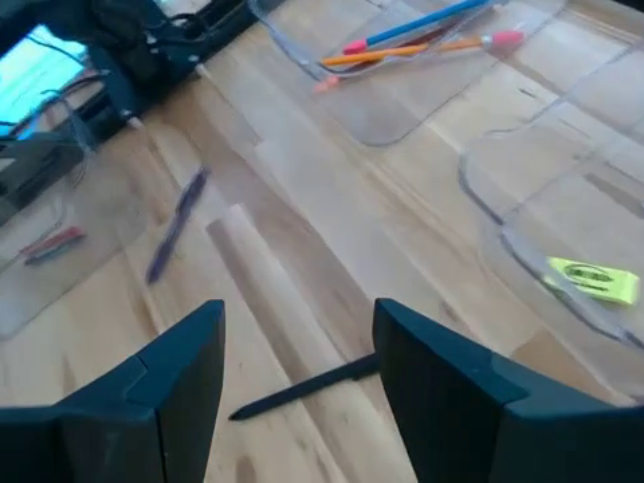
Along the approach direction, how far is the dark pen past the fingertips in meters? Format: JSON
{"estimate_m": 0.177}

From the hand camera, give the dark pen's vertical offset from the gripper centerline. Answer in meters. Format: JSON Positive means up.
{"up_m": -0.166}

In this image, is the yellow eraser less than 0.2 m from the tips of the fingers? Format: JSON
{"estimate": false}

